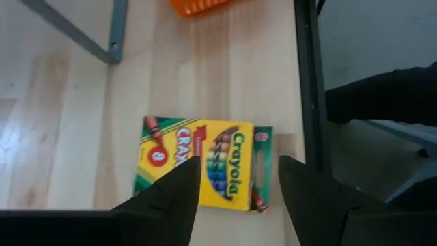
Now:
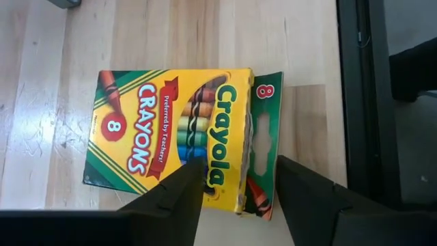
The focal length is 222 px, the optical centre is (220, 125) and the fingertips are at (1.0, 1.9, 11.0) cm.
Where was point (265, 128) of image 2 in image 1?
[262, 159]
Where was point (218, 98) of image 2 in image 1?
[233, 140]
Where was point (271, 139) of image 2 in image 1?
[266, 167]
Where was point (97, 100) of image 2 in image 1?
[144, 137]
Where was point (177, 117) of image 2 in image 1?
[205, 152]
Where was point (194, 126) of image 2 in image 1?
[218, 158]
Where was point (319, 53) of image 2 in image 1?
[292, 115]
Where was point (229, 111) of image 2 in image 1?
[240, 149]
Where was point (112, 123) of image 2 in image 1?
[157, 154]
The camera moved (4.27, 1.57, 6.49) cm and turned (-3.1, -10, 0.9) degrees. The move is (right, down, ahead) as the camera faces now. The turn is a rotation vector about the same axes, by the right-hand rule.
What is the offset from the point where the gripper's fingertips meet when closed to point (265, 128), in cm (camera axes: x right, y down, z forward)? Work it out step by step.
Match in image 1: (262, 159)
Lens distortion: small
Corrected for the turn = (262, 159) rotated by (3.1, 10, -0.9) degrees = (304, 147)
Shift in x = 304 - 265 = 39 px
Pixels from centre = 304 - 220 = 84 px
Depth = (focal length * move right - pixels from centre * move ahead) / shift = (222 * 4.27 - 84 * 6.49) / 39 = (947.94 - 545.16) / 39 = 402.78 / 39 = 10.3 cm
Right of the camera = (x - centre x) * depth / focal length = (265 - 220) * 10.3 / 222 = 2.1 cm
Down from the camera = (y - centre y) * depth / focal length = (128 - 125) * 10.3 / 222 = 0.1 cm
From the fingertips = (right, down, depth) - fingertips = (2.1, 0.1, 10.3) - (1.0, 1.9, 11.0) = (1.1, -1.8, -0.7) cm
Between the fingers? no
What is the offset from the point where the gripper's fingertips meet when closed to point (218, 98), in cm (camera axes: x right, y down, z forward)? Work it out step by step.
Match in image 1: (233, 140)
Lens distortion: small
Corrected for the turn = (233, 140) rotated by (3.1, 10, -0.9) degrees = (273, 128)
Shift in x = 273 - 218 = 55 px
Pixels from centre = 273 - 220 = 53 px
Depth = (focal length * move right - pixels from centre * move ahead) / shift = (222 * 4.27 - 53 * 6.49) / 55 = (947.94 - 343.97) / 55 = 603.97 / 55 = 11.0 cm
Right of the camera = (x - centre x) * depth / focal length = (218 - 220) * 11.0 / 222 = -0.1 cm
Down from the camera = (y - centre y) * depth / focal length = (98 - 125) * 11.0 / 222 = -1.3 cm
From the fingertips = (right, down, depth) - fingertips = (-0.1, -1.3, 11.0) - (1.0, 1.9, 11.0) = (-1.1, -3.2, 0.0) cm
Between the fingers? no
